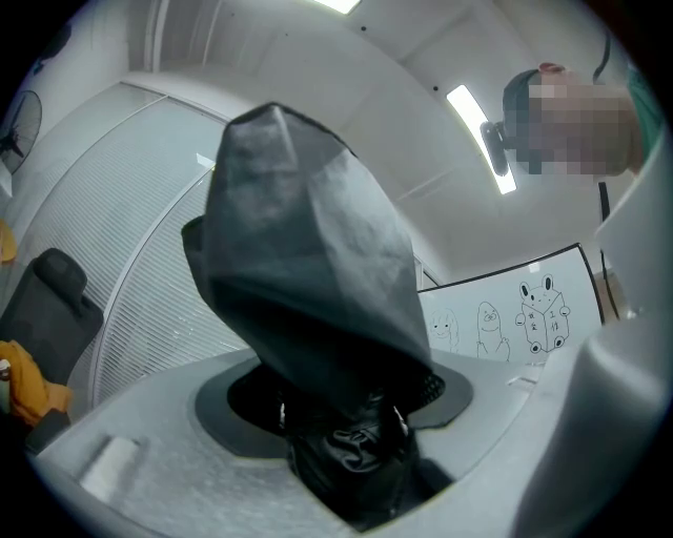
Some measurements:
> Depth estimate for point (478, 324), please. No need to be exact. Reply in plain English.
It's 0.7 m away.
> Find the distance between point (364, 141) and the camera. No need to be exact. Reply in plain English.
That's 1.8 m.
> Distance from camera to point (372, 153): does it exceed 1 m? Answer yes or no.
Yes
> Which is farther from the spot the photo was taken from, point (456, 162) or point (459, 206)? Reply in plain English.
Point (459, 206) is deeper.
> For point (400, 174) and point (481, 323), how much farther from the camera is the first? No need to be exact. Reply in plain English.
Point (400, 174) is farther by 1.4 m.
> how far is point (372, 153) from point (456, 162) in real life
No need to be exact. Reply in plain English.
That's roughly 1.1 m.
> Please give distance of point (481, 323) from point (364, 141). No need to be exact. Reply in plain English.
approx 2.3 m
